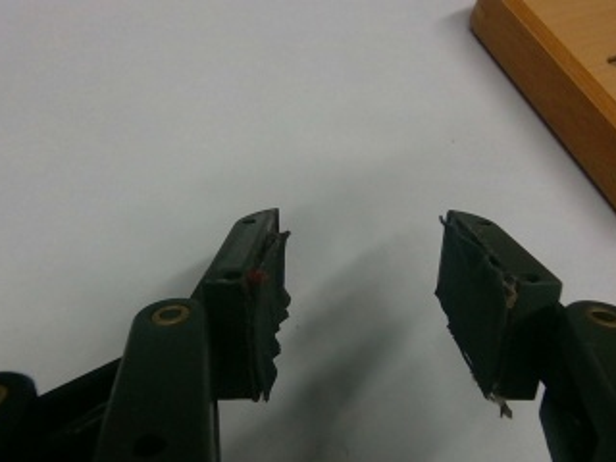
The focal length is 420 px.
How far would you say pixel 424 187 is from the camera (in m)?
0.140

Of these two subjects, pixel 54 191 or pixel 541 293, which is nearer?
pixel 541 293

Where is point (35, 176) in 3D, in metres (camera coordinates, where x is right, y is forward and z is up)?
(-0.092, 0.143, 0.019)

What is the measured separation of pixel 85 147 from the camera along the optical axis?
148mm

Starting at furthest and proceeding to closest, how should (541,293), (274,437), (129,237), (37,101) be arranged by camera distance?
(37,101) > (129,237) > (274,437) > (541,293)

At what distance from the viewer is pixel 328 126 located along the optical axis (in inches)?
5.96

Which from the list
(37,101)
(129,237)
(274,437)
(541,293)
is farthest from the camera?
(37,101)

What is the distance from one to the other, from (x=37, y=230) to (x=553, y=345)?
144 millimetres

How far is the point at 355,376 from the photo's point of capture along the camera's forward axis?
0.372ft

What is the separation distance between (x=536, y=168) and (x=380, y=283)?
74mm

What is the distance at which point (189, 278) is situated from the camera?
0.126m

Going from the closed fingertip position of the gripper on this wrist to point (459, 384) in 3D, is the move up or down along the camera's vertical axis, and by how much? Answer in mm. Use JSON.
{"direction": "down", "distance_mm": 35}

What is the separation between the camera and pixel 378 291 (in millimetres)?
124

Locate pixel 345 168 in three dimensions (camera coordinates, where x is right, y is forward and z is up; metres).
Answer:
(0.013, 0.143, 0.022)

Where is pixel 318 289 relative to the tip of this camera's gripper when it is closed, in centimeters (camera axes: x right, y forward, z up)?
(-1.1, 1.2, -1.1)

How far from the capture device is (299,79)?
0.530 ft

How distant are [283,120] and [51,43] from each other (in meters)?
0.105

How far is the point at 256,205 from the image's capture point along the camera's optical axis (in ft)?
0.451

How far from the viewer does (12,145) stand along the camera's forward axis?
0.149m

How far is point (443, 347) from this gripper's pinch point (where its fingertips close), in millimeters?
36

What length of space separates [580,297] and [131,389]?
126mm

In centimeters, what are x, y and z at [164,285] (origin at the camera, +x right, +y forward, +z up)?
(-4.3, 12.5, -1.6)

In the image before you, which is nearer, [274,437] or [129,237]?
[274,437]

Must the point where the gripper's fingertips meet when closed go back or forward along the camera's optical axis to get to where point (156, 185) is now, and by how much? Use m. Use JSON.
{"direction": "forward", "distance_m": 0.029}

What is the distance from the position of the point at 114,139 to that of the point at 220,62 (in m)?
0.051
